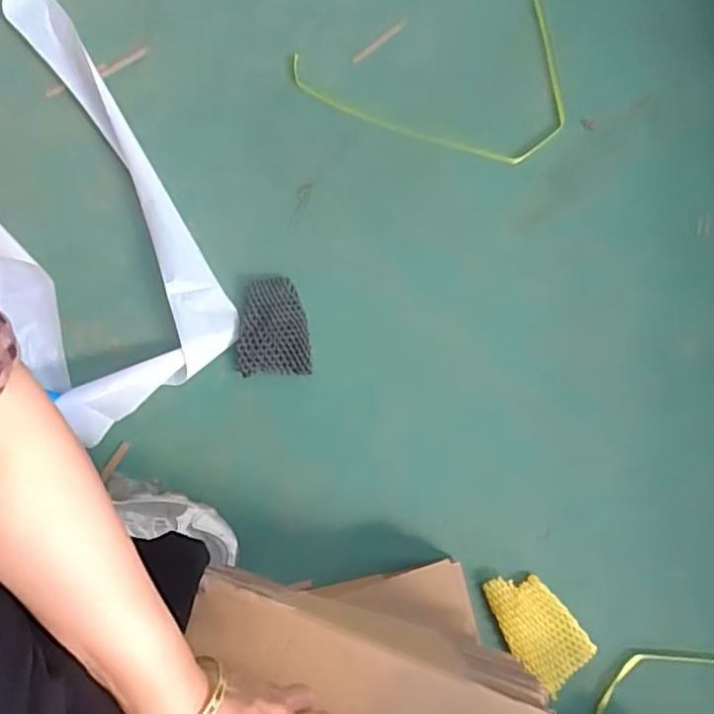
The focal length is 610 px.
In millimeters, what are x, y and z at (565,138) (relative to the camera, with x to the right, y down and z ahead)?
(270, -283, 795)

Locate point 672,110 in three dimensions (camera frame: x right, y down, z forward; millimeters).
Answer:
(431, -337, 838)

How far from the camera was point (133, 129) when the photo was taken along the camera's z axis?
2.643 ft

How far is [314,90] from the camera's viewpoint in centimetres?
81.2

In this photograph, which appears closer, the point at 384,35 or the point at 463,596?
the point at 463,596

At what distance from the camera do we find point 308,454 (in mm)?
729

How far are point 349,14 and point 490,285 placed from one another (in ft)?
1.368

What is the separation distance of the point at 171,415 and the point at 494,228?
438mm

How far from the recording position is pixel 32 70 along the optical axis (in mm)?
794

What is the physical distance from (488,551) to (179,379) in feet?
1.345

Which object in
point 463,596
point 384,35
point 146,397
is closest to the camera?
point 463,596

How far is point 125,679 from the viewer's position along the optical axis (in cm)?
30.7

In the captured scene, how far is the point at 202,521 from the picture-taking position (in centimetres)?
66.7

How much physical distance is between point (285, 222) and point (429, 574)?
45.2cm

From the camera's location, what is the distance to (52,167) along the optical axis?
0.807m

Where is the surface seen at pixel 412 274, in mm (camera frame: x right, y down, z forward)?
(67, -99, 737)

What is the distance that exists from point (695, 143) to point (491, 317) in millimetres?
403

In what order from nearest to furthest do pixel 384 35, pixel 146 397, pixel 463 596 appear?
pixel 463 596
pixel 146 397
pixel 384 35

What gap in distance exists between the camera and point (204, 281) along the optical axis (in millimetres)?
727

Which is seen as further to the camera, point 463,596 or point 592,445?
point 592,445

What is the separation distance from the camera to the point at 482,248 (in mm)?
722

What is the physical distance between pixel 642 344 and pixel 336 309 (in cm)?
36.5
